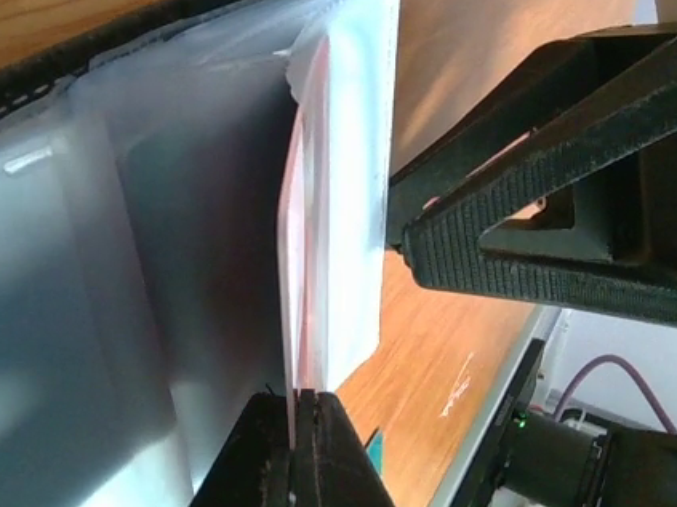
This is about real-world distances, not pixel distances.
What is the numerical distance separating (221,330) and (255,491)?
0.166 ft

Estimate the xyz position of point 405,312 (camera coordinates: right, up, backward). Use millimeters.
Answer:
(23, -20, -225)

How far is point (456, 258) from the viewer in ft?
0.454

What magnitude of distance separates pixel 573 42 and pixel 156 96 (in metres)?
0.131

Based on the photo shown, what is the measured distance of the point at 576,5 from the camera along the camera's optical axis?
13.14 inches

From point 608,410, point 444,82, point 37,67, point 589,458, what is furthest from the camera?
point 608,410

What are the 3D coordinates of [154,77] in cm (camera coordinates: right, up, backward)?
(-2.5, 2.4, -8.3)

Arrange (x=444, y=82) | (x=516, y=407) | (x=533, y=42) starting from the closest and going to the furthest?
1. (x=444, y=82)
2. (x=533, y=42)
3. (x=516, y=407)

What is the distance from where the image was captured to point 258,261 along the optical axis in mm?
118

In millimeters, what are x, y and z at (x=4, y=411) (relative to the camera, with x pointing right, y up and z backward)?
(-42, -20, -76)

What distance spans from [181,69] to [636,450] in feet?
1.509

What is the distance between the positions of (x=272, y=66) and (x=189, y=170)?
0.023 m

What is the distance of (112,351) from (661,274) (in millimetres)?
120

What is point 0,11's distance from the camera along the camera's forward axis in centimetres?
6.4

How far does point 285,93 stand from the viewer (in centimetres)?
10.7

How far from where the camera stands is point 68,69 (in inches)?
2.89

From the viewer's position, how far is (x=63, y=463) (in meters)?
0.088

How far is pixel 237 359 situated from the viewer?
0.399ft

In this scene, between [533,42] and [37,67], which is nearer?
[37,67]

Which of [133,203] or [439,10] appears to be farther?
[439,10]

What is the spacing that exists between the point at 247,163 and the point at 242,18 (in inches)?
0.97

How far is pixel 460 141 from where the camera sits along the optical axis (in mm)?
165

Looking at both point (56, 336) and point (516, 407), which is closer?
point (56, 336)
